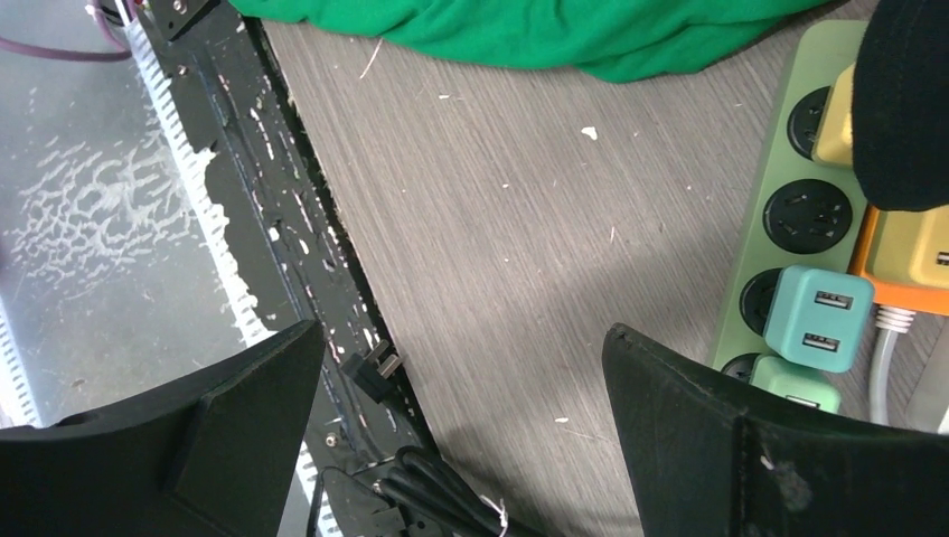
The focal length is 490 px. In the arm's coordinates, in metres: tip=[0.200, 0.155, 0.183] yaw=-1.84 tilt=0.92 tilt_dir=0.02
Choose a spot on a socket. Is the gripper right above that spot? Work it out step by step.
Socket: pixel (825, 55)
Going straight down, the gripper lands at: (559, 300)
Error right in the picture ≈ 0.133 m
Error up in the picture ≈ 0.122 m
Picture right, in the arm's axes = (cos(yaw), sin(yaw)) = (cos(-1.84), sin(-1.84)) = (-0.266, -0.964)
Picture up, in the arm's axes = (-sin(yaw), cos(yaw)) = (0.964, -0.266)
Move = error right × picture right + error up × picture up = 0.133 × (-0.266, -0.964) + 0.122 × (0.964, -0.266) = (0.082, -0.161) m
New position = tip + move = (0.200, 0.155) + (0.082, -0.161) = (0.282, -0.006) m
Length of the move = √(0.082² + (-0.161)²) = 0.181 m
Lined up (within 0.02 m)? 0.181 ≥ 0.02, so no
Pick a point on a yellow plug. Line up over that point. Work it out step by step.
Yellow plug: pixel (835, 131)
Going straight down, the gripper lands at: (559, 300)
Error right in the picture ≈ 0.128 m
Error up in the picture ≈ 0.077 m
Picture right, in the arm's axes = (cos(yaw), sin(yaw)) = (cos(-1.84), sin(-1.84)) = (-0.266, -0.964)
Picture up, in the arm's axes = (-sin(yaw), cos(yaw)) = (0.964, -0.266)
Move = error right × picture right + error up × picture up = 0.128 × (-0.266, -0.964) + 0.077 × (0.964, -0.266) = (0.040, -0.144) m
New position = tip + move = (0.200, 0.155) + (0.040, -0.144) = (0.240, 0.011) m
Length of the move = √(0.040² + (-0.144)²) = 0.149 m
Lined up before moving (within 0.02 m)? 0.149 ≥ 0.02, so no
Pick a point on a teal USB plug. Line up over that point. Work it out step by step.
Teal USB plug: pixel (821, 304)
Going straight down, the gripper lands at: (559, 300)
Error right in the picture ≈ 0.121 m
Error up in the picture ≈ 0.005 m
Picture right, in the arm's axes = (cos(yaw), sin(yaw)) = (cos(-1.84), sin(-1.84)) = (-0.266, -0.964)
Picture up, in the arm's axes = (-sin(yaw), cos(yaw)) = (0.964, -0.266)
Move = error right × picture right + error up × picture up = 0.121 × (-0.266, -0.964) + 0.005 × (0.964, -0.266) = (-0.027, -0.118) m
New position = tip + move = (0.200, 0.155) + (-0.027, -0.118) = (0.173, 0.037) m
Length of the move = √((-0.027)² + (-0.118)²) = 0.121 m
Lined up before moving (within 0.02 m)? 0.121 ≥ 0.02, so no
